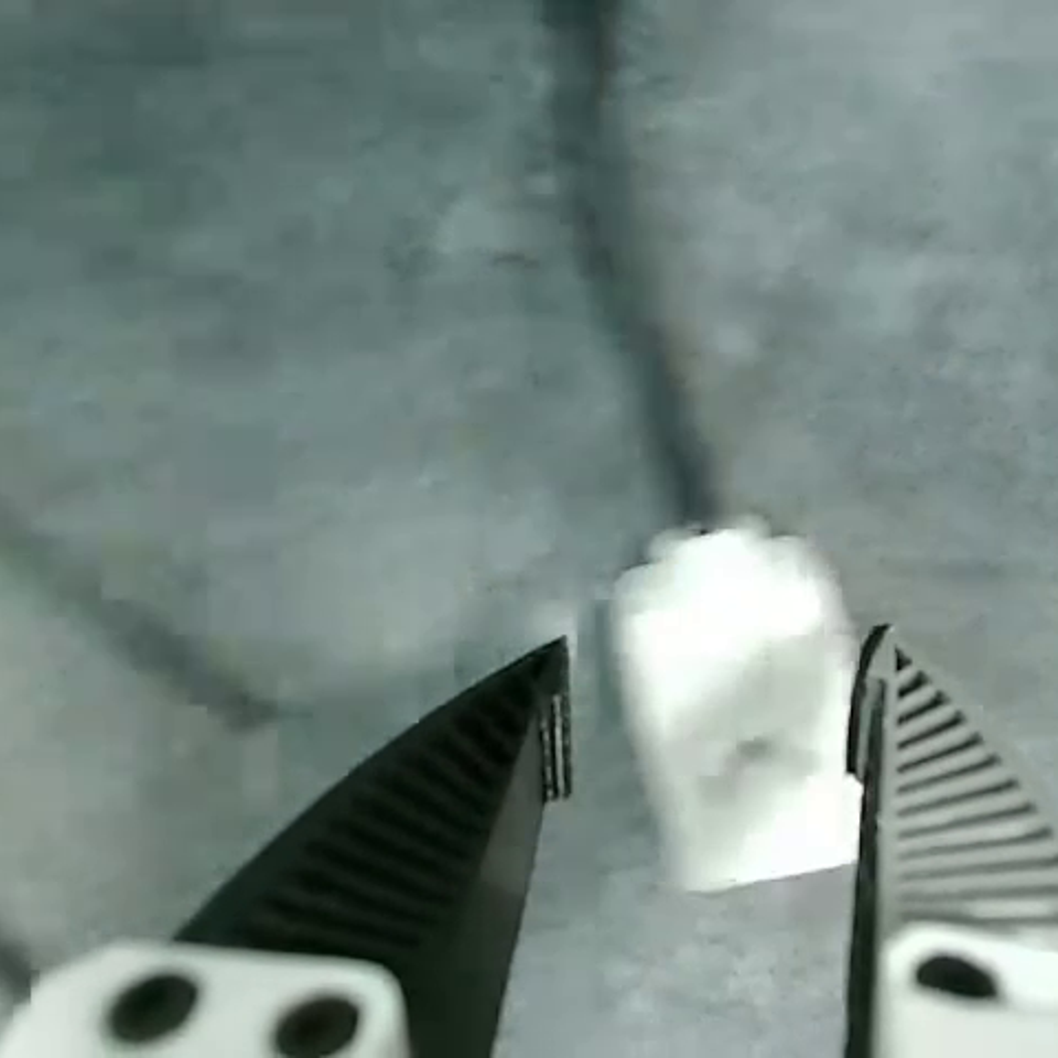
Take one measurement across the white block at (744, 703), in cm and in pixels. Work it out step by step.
True span ≈ 5.3 cm
Edges: (710, 529), (779, 879)
Span in pixels = √((779 − 710)² + (879 − 529)²) = 357 px
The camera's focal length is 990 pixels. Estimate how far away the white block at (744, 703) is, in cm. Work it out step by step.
Distance from the camera = focal length × true span / span in pixels = 990 × 5.3 / 357 = 14.7 cm
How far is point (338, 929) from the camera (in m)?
0.082
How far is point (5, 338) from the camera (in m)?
0.132
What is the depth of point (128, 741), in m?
0.161
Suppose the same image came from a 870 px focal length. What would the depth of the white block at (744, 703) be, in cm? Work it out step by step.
Distance from the camera = focal length × true span / span in pixels = 870 × 5.3 / 357 = 12.9 cm
